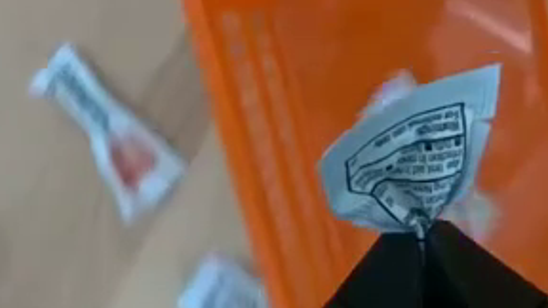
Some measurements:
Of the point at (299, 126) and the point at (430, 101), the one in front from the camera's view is the point at (430, 101).
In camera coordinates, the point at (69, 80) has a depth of 22.0 centimeters.
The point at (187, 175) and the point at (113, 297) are 5.6 centimeters apart.
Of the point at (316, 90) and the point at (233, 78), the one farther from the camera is the point at (316, 90).
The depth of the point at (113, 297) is 23.9 centimeters.
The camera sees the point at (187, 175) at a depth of 22.5 centimeters.
